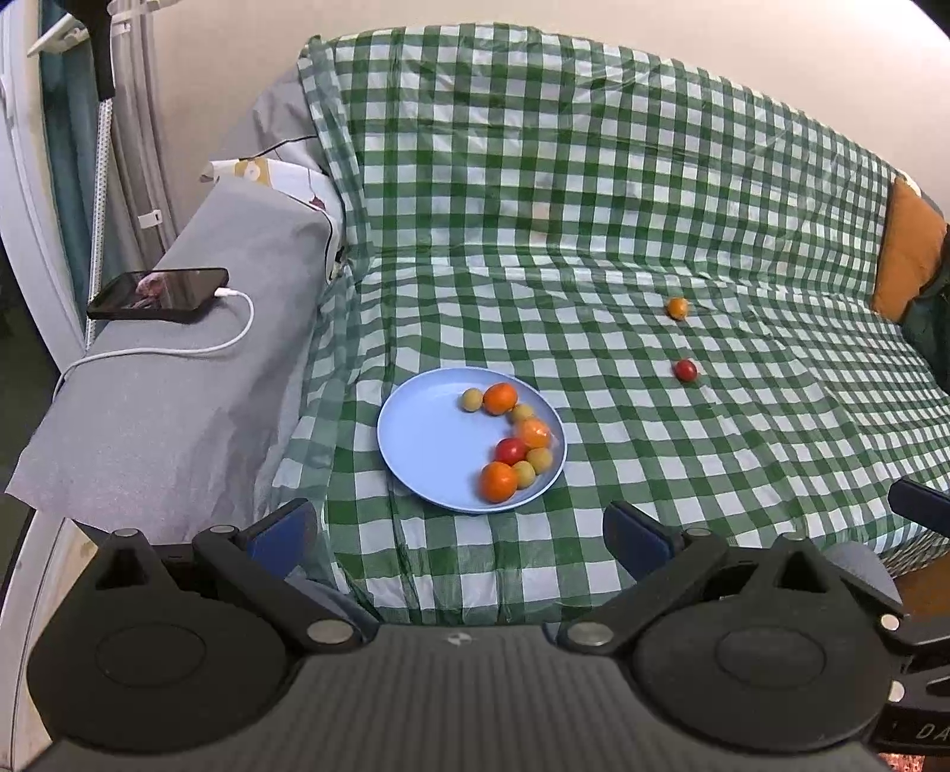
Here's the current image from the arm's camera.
Q1. If this photo were printed on thin paper and viewed from the back against a light, which side would the grey cushion at pixel x=163, y=446 be on, left or right?
A1. right

Q2. Would the gripper need to open less wide for the orange fruit at pixel x=499, y=481 than for the light-blue round plate at pixel x=437, y=446?
A2. yes

Q3. Moving sideways, through which edge could the grey cushion at pixel x=163, y=446 leave the frame after the shorter trip: left or right?
A3. left

